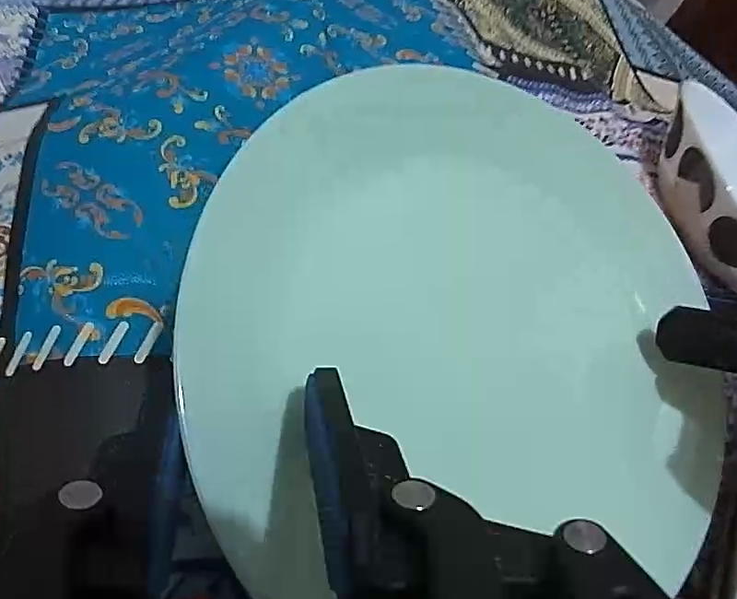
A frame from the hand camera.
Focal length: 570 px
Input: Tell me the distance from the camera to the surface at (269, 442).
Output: 11.4 centimetres
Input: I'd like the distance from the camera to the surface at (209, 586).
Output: 12.8 centimetres
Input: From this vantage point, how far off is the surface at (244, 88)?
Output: 21.7 centimetres
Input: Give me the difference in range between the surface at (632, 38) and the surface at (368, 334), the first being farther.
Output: 33.9 centimetres
